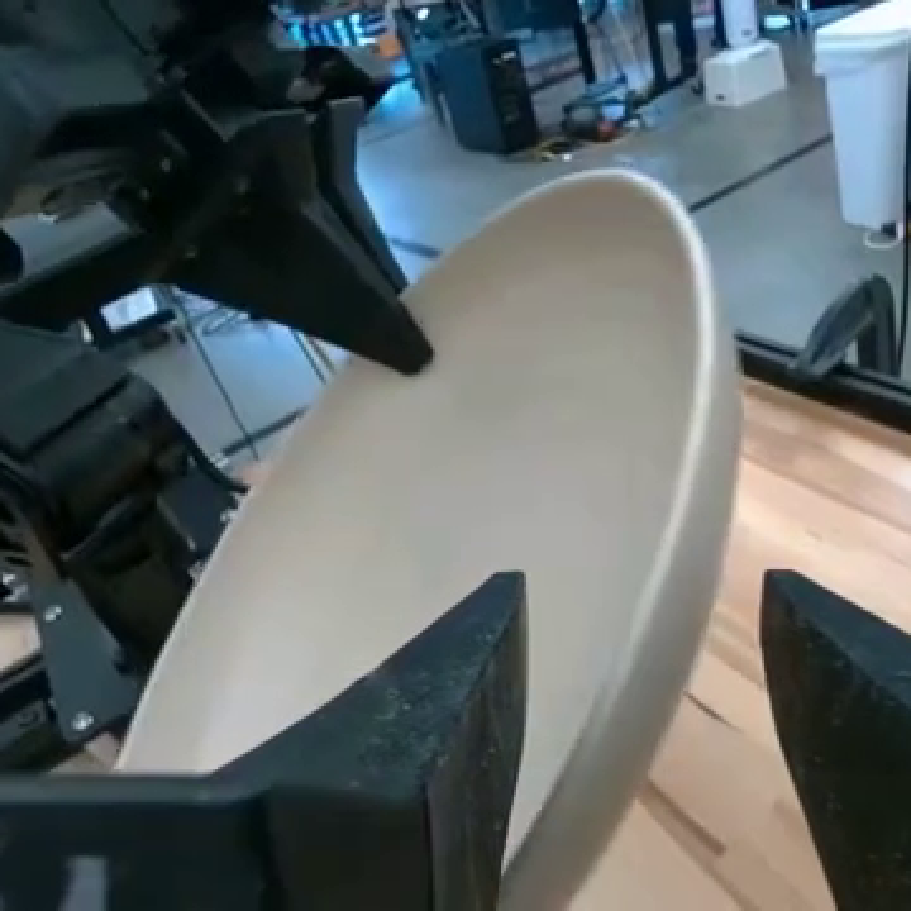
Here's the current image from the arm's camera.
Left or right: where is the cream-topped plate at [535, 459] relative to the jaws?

The side of the gripper that the cream-topped plate is on is the left.

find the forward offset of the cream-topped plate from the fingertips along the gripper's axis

Counting only the direction the gripper points, the cream-topped plate is ahead of the jaw tips by 8.3 centimeters.

